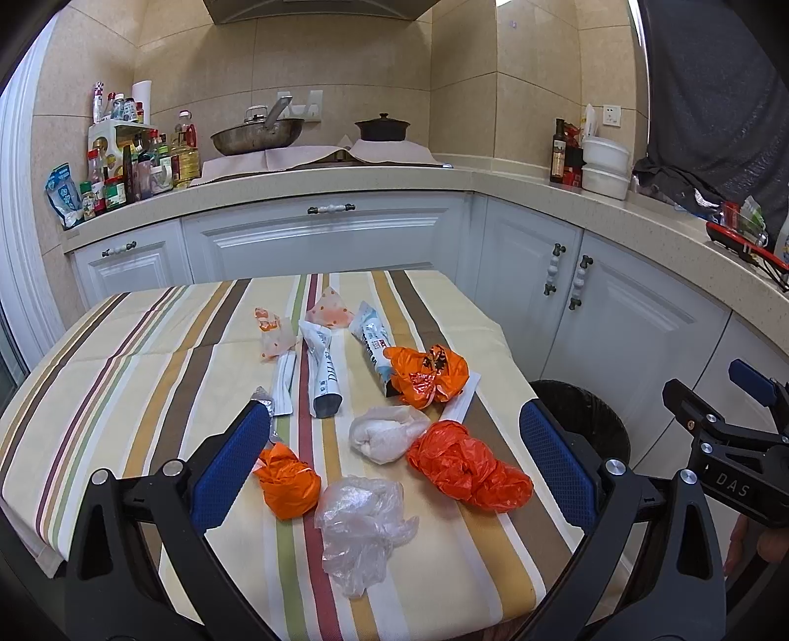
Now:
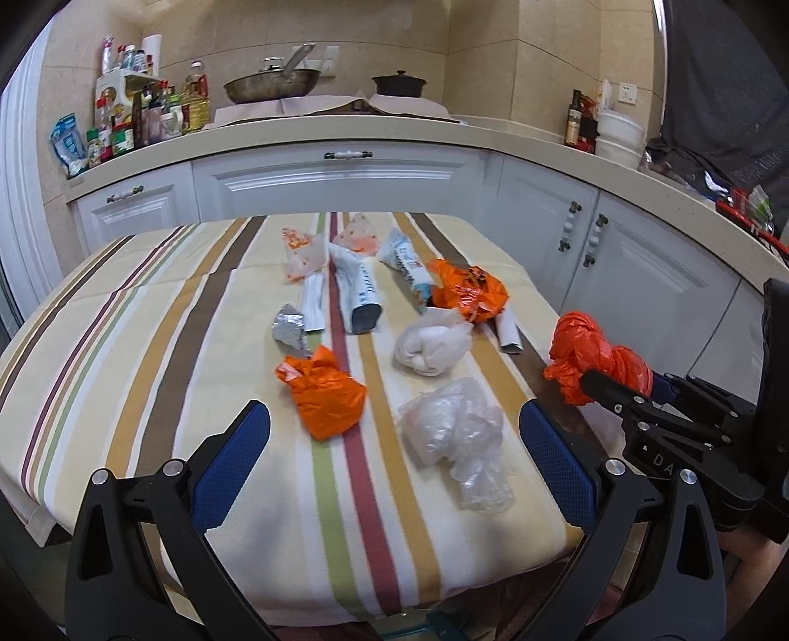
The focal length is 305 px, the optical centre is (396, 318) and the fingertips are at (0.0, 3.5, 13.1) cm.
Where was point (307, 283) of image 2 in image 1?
[280, 362]
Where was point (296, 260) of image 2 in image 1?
[268, 340]
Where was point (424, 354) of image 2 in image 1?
[370, 444]
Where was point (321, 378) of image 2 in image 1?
[280, 470]
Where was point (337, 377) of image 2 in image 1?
[291, 472]
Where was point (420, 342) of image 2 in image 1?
[368, 434]
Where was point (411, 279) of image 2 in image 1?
[374, 360]
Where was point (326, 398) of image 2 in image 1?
[281, 491]
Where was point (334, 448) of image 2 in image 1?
[295, 528]
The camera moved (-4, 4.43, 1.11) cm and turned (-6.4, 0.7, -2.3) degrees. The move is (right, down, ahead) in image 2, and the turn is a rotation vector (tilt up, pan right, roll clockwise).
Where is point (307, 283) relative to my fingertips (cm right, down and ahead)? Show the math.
Match in image 1: (280, 362)
Lens distortion: too large to triangulate
Estimated depth ~ 29.3 cm
Right of the camera ~ -8.8 cm
Down from the camera ~ -3.5 cm
From the fingertips = (right, down, depth) - fingertips = (-8.8, -3.5, 29.3) - (0.0, 3.5, 13.1) = (-8.8, -7.0, 16.2) cm
Between the fingers? no
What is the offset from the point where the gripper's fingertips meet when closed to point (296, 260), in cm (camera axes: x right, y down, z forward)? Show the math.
Match in image 1: (268, 340)
Lens distortion: too large to triangulate
Estimated depth ~ 29.3 cm
Right of the camera ~ -10.1 cm
Down from the camera ~ -5.9 cm
From the fingertips = (right, down, depth) - fingertips = (-10.1, -5.9, 29.3) - (0.0, 3.5, 13.1) = (-10.1, -9.4, 16.2) cm
Between the fingers? no
